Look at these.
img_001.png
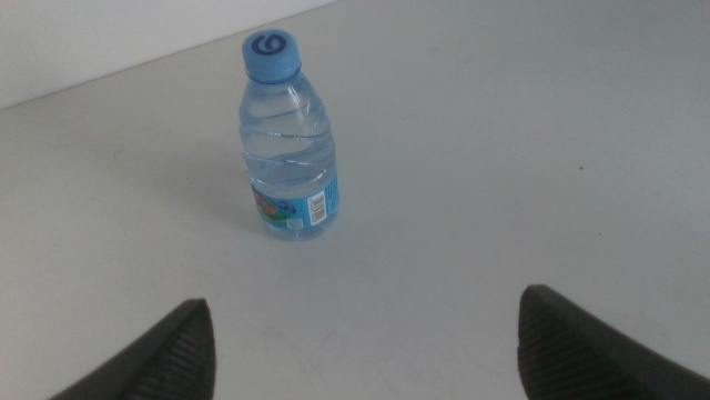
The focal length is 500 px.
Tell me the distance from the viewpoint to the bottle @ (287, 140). 0.308 m
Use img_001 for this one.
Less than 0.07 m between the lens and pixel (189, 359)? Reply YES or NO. NO
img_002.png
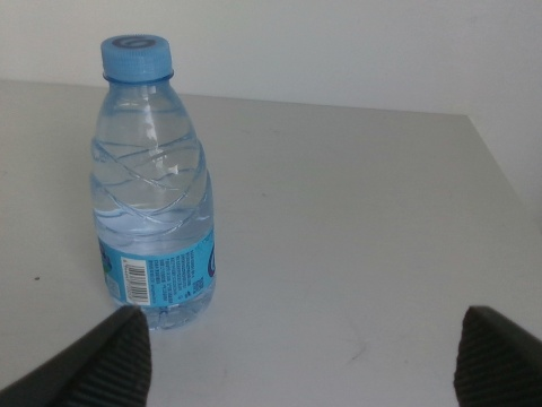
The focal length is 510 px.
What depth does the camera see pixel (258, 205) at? 0.423 m
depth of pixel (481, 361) 0.105 m
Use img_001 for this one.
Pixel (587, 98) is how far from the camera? 0.487 m
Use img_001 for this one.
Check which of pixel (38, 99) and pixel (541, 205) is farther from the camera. Pixel (38, 99)
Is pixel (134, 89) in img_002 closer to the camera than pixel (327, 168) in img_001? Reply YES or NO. YES
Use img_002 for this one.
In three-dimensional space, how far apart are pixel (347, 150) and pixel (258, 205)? 0.143 m
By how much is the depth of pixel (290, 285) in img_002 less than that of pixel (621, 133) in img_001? 0.115 m
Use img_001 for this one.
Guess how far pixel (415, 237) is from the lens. 0.391 m
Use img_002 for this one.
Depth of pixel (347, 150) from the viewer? 0.520 m
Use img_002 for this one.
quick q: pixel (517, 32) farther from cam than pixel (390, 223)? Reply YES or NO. YES
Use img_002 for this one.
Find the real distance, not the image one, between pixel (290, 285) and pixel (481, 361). 0.238 m
